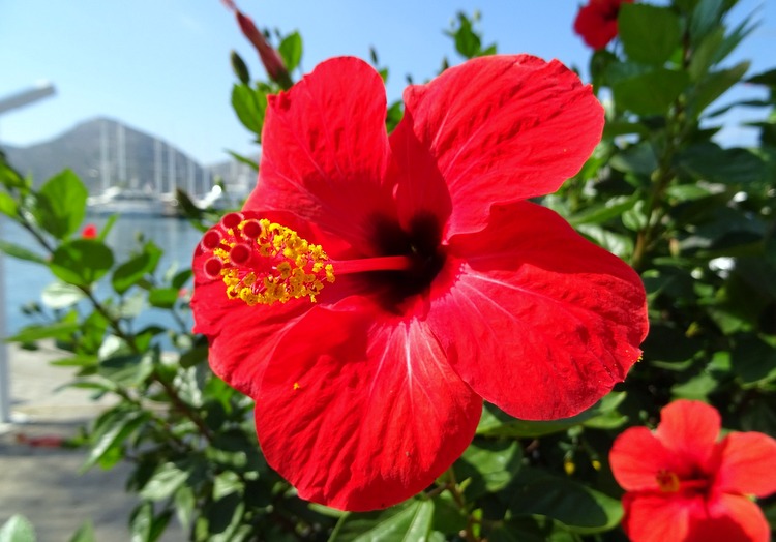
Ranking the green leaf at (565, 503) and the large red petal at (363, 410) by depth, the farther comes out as the green leaf.
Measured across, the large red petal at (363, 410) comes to 6 centimeters.
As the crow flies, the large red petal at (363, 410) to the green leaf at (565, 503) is 11 centimeters.
